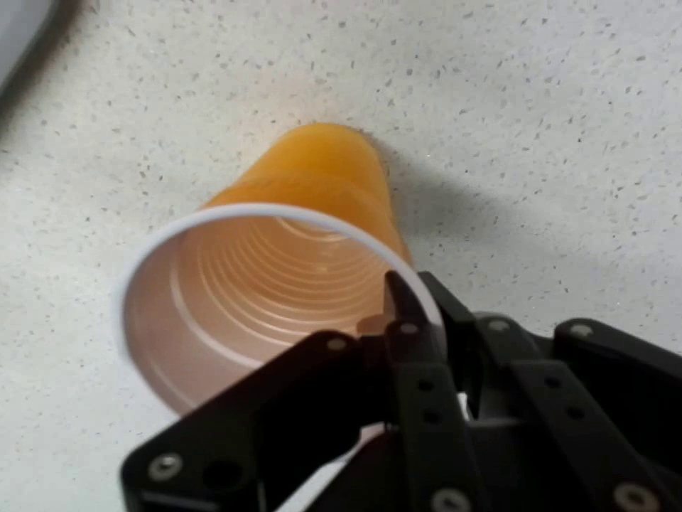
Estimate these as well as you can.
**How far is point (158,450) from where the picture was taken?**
The camera is 8.7 centimetres from point (158,450).

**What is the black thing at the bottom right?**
A robotic gripper

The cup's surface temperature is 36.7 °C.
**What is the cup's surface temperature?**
The cup's surface temperature is 36.7 °C.

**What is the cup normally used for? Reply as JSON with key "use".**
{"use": "holding drinks"}

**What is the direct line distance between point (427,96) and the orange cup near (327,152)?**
Estimated: 6.4 centimetres.

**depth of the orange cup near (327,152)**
That's 19.0 centimetres.

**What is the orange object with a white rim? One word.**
Cup

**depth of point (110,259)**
Point (110,259) sits about 27.0 centimetres away.

